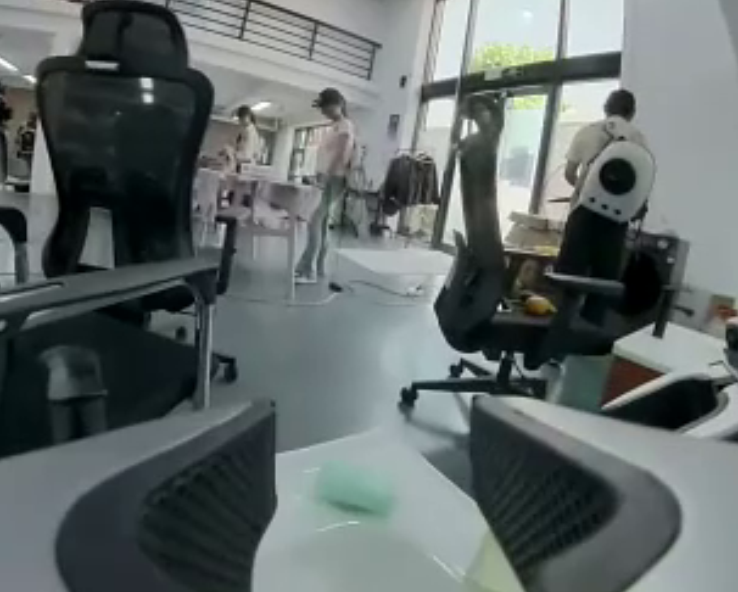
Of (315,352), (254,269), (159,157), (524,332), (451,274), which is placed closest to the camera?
(159,157)

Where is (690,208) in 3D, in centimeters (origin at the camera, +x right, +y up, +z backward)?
(277.1, 64.2, -247.7)

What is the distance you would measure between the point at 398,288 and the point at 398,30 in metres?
5.242

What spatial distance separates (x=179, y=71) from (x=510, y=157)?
4.674 m

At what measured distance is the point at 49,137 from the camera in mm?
697

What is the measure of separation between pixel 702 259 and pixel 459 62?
4.482 m

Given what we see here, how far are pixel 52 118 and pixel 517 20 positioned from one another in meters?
5.557

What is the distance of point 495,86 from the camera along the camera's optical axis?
441.8 cm

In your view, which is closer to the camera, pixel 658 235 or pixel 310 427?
pixel 310 427

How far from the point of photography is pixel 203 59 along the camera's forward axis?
4576 millimetres

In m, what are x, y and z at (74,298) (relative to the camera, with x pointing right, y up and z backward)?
(-0.261, -0.012, -0.282)

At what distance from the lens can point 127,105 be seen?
684 mm

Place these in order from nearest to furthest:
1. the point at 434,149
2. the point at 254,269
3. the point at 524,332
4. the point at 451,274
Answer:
the point at 524,332, the point at 451,274, the point at 254,269, the point at 434,149

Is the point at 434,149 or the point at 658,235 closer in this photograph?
the point at 658,235

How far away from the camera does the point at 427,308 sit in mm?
2719

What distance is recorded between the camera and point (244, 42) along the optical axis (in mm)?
4740

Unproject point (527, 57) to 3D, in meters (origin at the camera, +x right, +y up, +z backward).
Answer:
(2.125, 3.108, -3.960)

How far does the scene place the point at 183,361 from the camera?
24.77 inches

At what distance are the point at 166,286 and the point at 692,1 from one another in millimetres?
4476

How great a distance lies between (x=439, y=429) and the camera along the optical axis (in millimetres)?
1329

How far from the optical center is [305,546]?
1.018 ft

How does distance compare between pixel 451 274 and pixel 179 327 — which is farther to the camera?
pixel 179 327

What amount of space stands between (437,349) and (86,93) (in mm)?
1858
